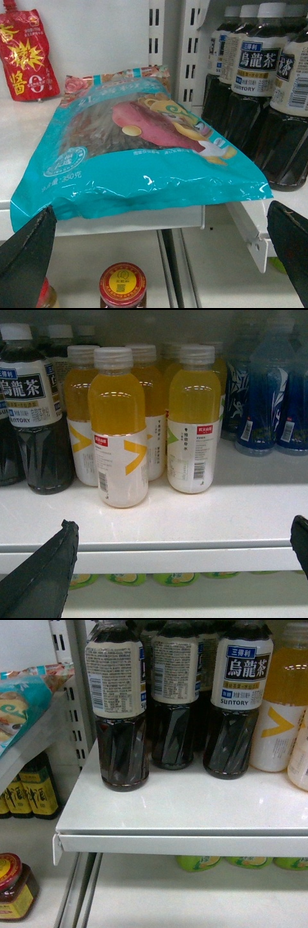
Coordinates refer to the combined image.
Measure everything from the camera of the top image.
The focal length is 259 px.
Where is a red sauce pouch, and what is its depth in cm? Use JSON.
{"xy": [22, 55], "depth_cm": 45.9}
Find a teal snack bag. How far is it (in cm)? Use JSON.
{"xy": [131, 153], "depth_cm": 22.5}
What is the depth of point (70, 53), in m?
0.480
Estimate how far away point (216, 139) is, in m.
0.269
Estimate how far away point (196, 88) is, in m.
0.539
